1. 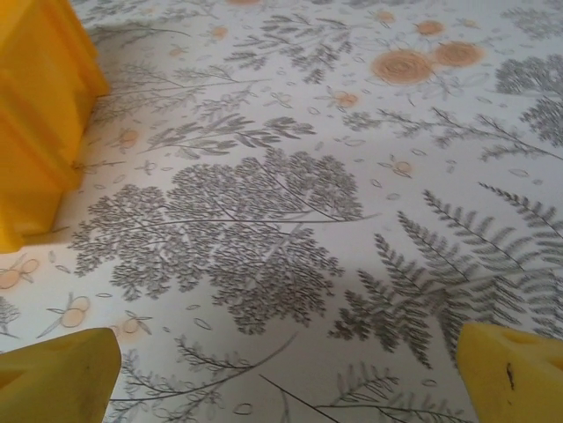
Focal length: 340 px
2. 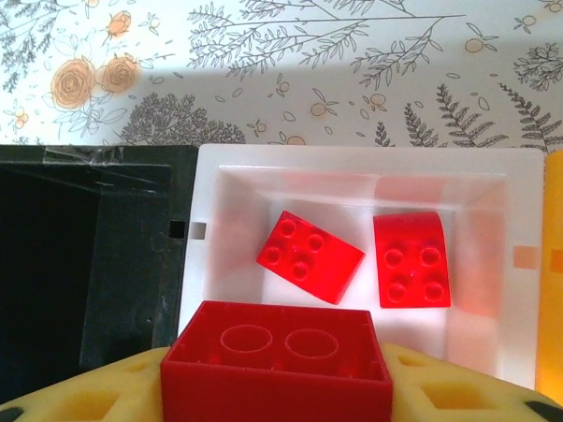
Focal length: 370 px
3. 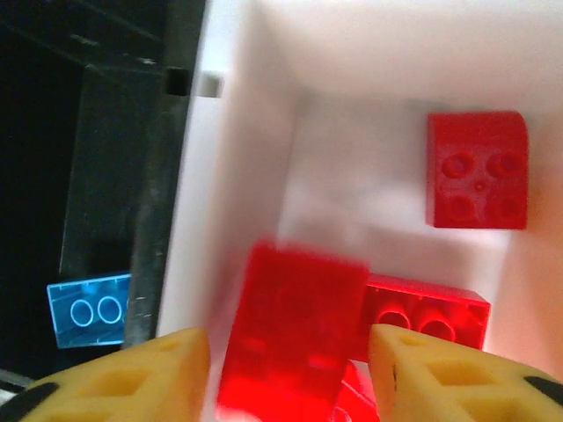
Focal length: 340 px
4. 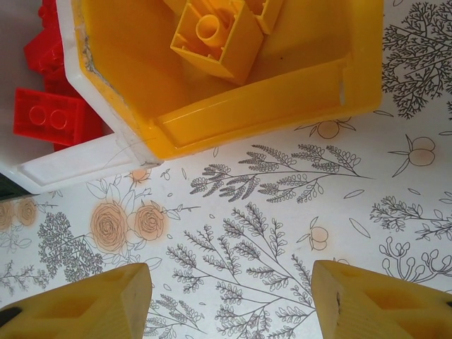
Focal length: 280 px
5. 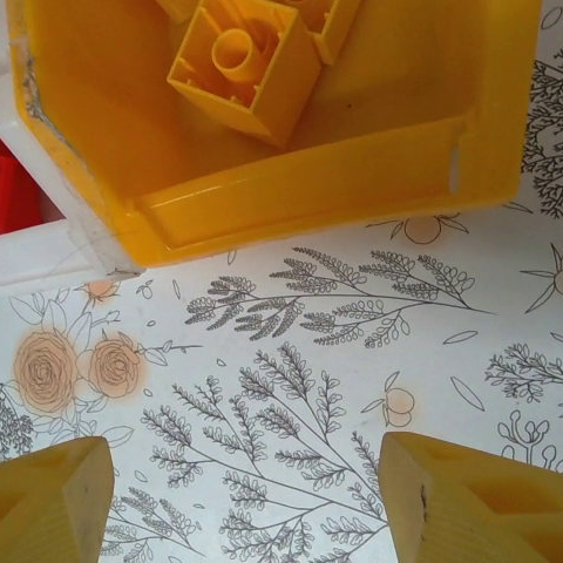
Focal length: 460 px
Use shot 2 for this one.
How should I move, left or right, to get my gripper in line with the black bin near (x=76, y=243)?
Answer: left
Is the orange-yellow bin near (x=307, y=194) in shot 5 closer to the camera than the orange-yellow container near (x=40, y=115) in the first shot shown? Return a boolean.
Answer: true
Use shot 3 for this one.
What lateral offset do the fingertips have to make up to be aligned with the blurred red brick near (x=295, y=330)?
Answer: right 0.2 cm
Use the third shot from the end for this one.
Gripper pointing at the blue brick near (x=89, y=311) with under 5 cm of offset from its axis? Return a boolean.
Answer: false
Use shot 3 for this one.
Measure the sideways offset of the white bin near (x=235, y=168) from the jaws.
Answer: left 1.5 cm
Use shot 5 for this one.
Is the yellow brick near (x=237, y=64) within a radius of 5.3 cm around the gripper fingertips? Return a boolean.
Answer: false
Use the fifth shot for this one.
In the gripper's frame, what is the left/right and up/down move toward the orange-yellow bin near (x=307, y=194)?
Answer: right 1.9 cm, then up 3.9 cm
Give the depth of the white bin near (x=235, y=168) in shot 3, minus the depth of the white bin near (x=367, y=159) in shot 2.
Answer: -2.8 cm
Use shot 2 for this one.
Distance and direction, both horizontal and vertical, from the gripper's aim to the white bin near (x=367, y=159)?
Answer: right 3.5 cm, then up 3.8 cm
